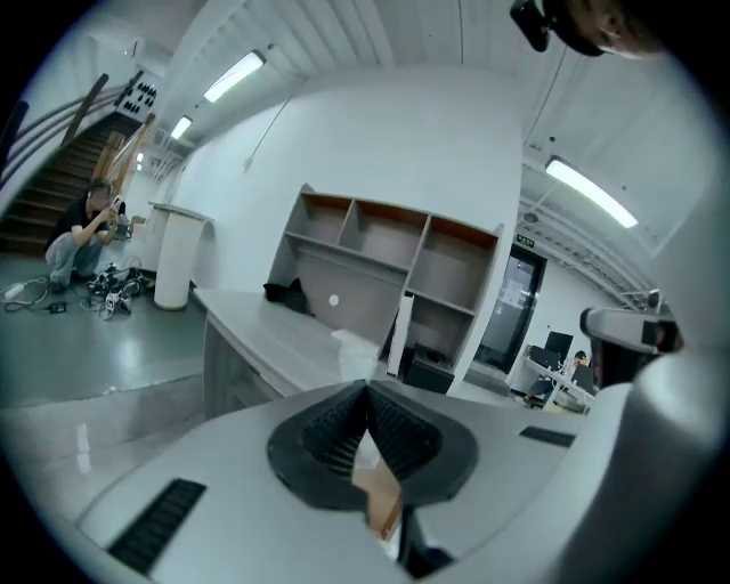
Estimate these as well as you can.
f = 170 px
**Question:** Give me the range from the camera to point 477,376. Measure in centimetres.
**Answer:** 240

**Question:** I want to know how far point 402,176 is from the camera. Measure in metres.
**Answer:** 0.71

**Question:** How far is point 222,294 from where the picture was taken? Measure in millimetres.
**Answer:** 602

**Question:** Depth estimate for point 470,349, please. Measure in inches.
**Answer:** 24

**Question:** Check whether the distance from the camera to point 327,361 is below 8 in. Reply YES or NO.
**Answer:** NO.

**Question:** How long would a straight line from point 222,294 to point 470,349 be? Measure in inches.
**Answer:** 41

